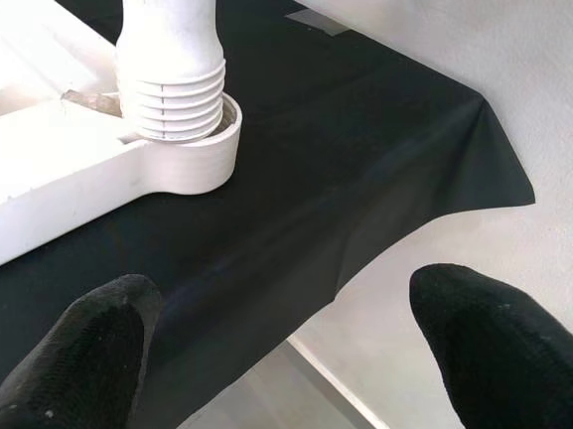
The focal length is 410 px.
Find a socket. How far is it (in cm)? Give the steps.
Position in the image: (185, 164)
Endpoints: (144, 186), (240, 130)
Size in pixels = √((240 - 144)² + (186 - 130)²) = 111 px
Physical size ≈ 6.3 cm
Distance from the camera = focal length × physical size / size in pixels = 410 × 6.3 / 111 = 23.3 cm
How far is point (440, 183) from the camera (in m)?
0.365
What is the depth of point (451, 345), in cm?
8.2
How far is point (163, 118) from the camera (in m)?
0.199
